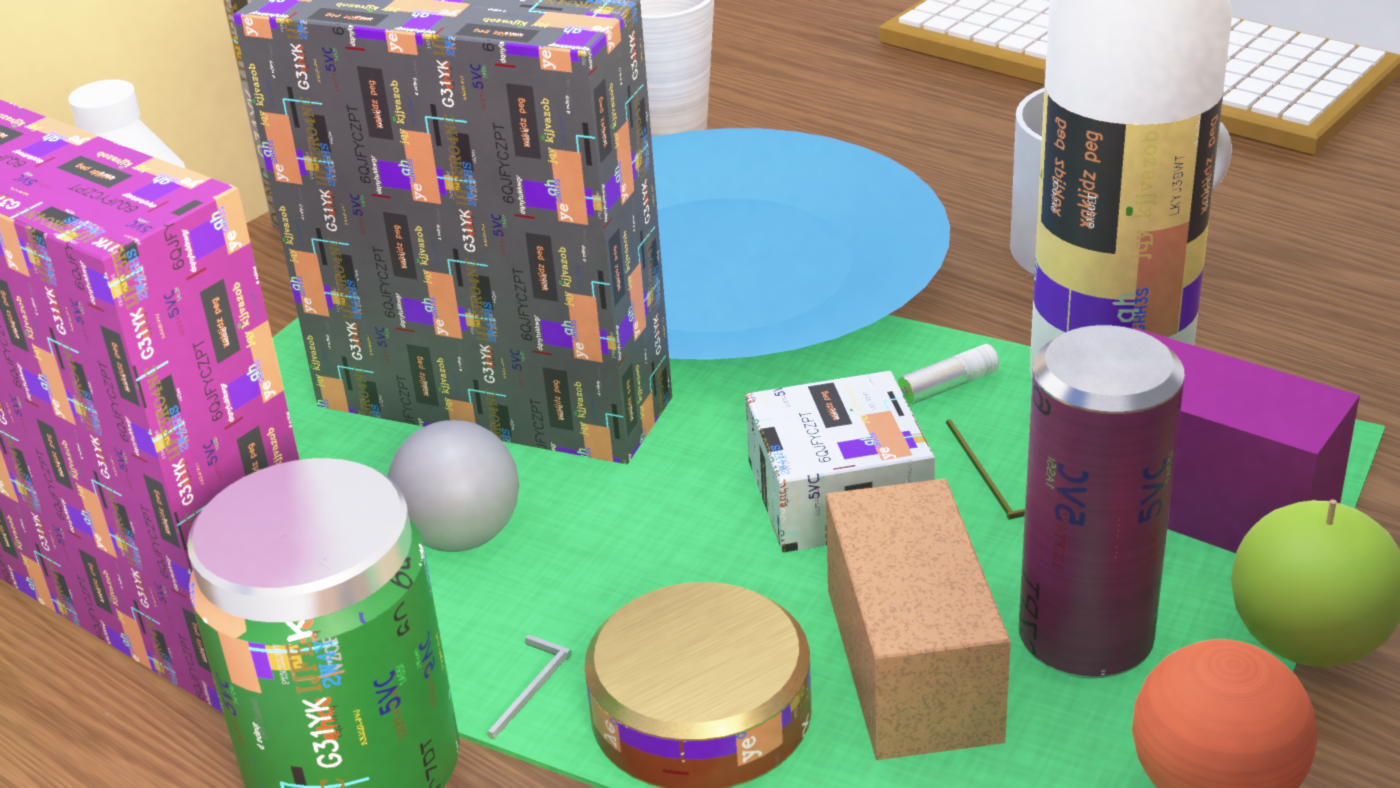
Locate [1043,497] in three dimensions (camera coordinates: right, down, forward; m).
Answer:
(0.126, 0.038, 0.671)

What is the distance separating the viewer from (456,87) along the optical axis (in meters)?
0.757

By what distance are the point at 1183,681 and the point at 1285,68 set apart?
0.598 metres

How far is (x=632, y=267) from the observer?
2.647 feet

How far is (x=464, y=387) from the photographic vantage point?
2.791ft

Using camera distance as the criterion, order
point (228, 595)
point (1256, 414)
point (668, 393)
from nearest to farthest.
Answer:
point (228, 595), point (1256, 414), point (668, 393)

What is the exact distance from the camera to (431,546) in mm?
778

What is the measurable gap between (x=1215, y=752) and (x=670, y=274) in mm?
445

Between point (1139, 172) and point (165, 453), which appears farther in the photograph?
point (1139, 172)

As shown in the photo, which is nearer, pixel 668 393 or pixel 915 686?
pixel 915 686

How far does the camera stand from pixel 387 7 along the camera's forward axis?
2.537ft

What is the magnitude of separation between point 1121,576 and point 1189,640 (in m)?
0.069

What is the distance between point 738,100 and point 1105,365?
548 millimetres

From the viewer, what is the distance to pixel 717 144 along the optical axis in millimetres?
1061

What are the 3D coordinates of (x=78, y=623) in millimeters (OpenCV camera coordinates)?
(-261, 96, 768)

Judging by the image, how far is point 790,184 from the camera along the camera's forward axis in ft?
3.398

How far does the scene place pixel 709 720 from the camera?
2.147 ft

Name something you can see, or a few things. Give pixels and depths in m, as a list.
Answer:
- box [916, 620]: 0.666 m
